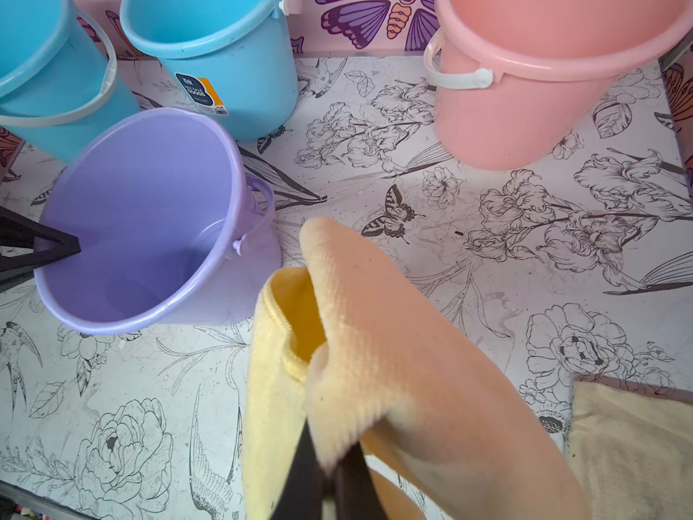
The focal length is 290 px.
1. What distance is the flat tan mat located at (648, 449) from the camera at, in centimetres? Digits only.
31.3
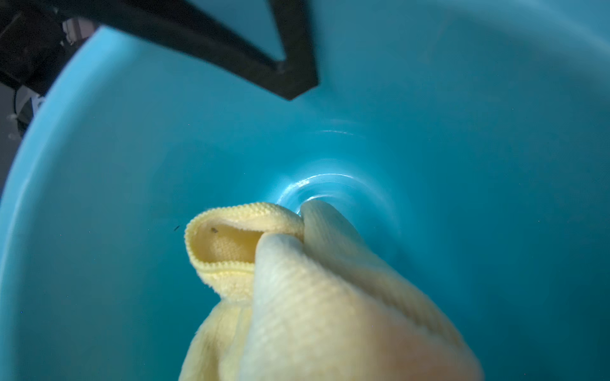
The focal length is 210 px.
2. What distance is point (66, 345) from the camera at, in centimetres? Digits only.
7.6
